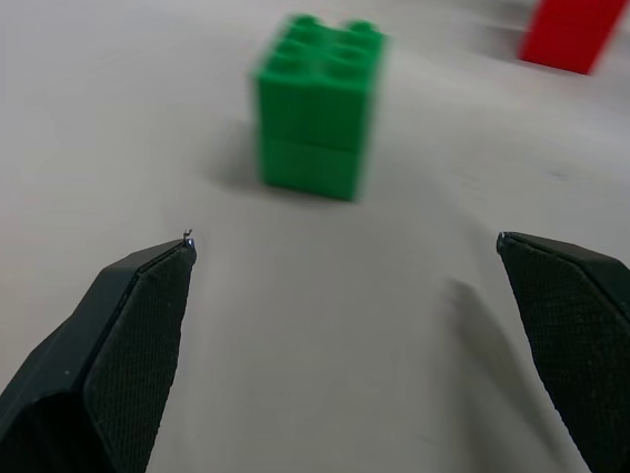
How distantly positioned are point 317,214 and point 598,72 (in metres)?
0.16

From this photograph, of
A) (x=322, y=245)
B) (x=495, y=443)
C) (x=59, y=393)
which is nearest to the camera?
(x=59, y=393)

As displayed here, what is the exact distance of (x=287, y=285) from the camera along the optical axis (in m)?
0.12

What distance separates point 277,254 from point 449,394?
0.06 meters

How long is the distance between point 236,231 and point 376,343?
0.05 metres

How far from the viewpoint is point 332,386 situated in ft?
0.32

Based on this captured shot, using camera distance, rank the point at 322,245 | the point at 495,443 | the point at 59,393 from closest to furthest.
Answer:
the point at 59,393, the point at 495,443, the point at 322,245

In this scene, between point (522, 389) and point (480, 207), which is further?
point (480, 207)

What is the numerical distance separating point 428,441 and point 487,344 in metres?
0.03

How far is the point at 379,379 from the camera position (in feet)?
0.32

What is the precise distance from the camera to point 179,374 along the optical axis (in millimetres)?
96

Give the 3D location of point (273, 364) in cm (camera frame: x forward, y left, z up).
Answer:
(9.9, 0.9, -2.9)

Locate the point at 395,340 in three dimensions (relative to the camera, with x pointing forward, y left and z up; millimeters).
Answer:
(104, -19, -25)

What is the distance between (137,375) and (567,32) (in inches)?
8.07

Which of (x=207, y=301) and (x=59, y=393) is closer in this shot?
(x=59, y=393)

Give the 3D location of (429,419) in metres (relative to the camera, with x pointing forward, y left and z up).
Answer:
(0.092, -0.024, -0.038)

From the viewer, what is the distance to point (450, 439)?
89 millimetres

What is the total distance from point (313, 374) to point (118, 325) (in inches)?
1.90

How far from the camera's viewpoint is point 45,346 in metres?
0.06

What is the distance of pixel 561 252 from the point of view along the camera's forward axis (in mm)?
81

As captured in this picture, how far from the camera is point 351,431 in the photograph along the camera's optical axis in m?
0.09

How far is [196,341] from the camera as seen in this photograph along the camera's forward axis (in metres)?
0.10

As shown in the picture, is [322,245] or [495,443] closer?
[495,443]
